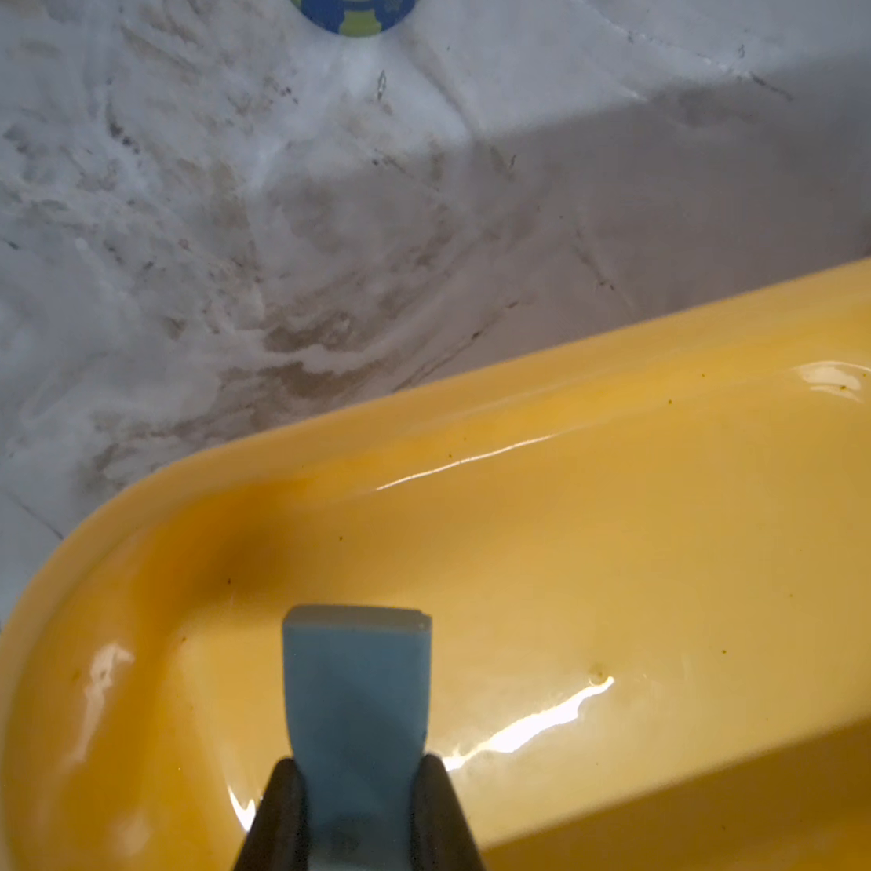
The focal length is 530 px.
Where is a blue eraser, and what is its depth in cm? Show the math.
Location: (356, 654)
Opposite edges: (290, 744), (423, 747)
Span in the image = sqrt((423 - 290)^2 + (747 - 744)^2) = 133 px
Physical span ≈ 2.1 cm
Depth = focal length * physical span / span in the image = 530 * 2.1 / 133 = 8.4 cm
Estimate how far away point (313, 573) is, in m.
0.135
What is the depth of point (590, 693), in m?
0.145
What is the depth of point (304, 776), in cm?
8.6
